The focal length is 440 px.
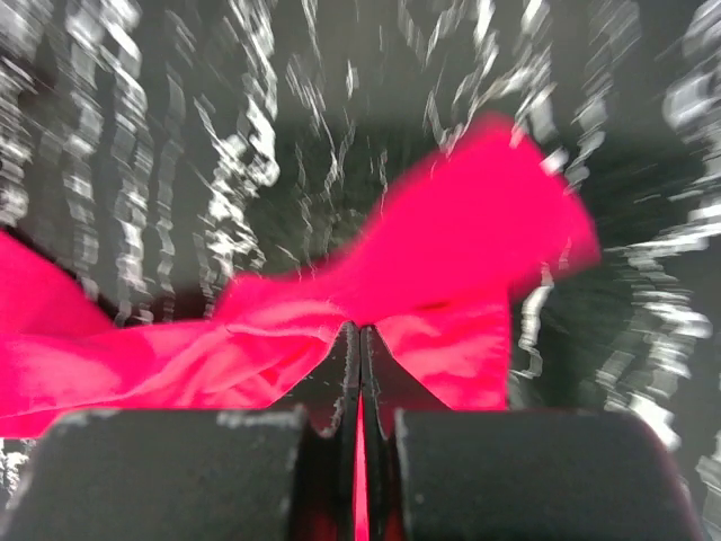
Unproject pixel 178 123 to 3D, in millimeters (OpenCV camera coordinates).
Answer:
(-165, -135, 389)

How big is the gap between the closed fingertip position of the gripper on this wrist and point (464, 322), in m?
0.189

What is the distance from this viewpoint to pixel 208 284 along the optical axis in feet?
1.310

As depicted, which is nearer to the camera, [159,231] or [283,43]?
[283,43]

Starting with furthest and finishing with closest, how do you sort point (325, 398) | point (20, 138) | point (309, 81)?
point (20, 138) > point (309, 81) > point (325, 398)

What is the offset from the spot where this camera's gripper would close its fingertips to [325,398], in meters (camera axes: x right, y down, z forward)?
(-0.006, 0.005, -0.061)

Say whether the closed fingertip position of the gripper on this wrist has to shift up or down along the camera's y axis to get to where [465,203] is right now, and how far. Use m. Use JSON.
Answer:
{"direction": "up", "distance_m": 0.072}

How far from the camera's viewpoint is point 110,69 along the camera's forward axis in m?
0.402

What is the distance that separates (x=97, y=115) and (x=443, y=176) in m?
0.331

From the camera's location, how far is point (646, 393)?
310 millimetres

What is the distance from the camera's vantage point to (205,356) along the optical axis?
0.358 meters

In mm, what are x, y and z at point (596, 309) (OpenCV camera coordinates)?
(165, 24, 313)

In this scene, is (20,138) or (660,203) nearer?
(660,203)

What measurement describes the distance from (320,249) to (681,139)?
26.6cm

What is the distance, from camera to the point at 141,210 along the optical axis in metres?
0.411

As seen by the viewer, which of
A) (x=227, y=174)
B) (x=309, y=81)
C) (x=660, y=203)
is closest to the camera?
(x=660, y=203)

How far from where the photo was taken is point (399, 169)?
0.340m

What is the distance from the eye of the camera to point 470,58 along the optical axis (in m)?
0.316

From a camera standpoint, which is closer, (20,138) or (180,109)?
(180,109)

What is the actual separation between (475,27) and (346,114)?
0.367 ft

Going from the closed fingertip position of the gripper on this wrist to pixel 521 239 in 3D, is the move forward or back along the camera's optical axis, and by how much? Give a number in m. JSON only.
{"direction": "forward", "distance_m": 0.166}

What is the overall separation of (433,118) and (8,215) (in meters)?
0.448

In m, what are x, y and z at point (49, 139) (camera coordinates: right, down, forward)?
(-0.313, -0.135, 0.431)

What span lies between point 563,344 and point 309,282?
203 mm

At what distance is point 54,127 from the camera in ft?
1.404

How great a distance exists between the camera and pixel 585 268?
31.2 cm

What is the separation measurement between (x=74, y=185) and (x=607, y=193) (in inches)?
18.55
